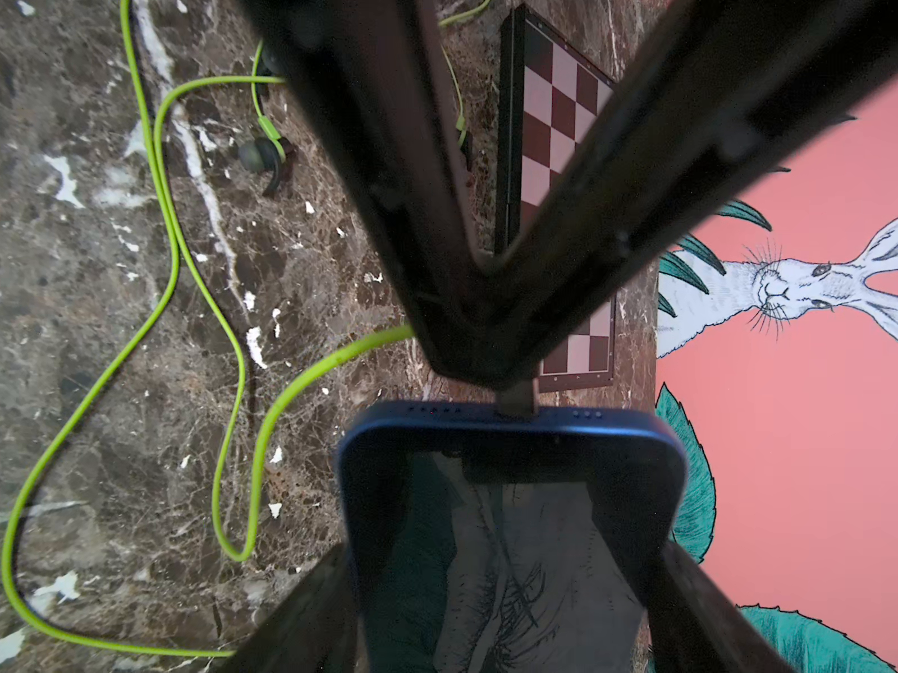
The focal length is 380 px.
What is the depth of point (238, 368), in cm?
19.8
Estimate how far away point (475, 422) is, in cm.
7.0
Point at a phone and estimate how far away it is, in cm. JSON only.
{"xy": [554, 478], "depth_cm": 7.4}
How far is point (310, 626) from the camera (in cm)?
7.0
